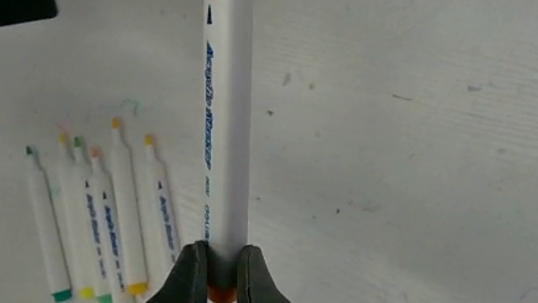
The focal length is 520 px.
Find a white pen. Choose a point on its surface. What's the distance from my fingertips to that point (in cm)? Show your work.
Where the fingertips would meet: pixel (223, 226), depth ≈ 14.9 cm
White pen: pixel (37, 181), depth ≈ 36.5 cm
Forward = object depth - fingertip depth = 36.5 - 14.9 = 21.6 cm
Right of the fingertips ≈ -13.3 cm
Down from the fingertips ≈ -0.6 cm
Straight-line distance = sqrt(forward^2 + right^2 + down^2) = sqrt(21.6^2 + (-13.3)^2 + (-0.6)^2) = 25.4 cm
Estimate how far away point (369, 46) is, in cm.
26.8
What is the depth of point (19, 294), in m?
0.377
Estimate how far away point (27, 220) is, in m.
0.376
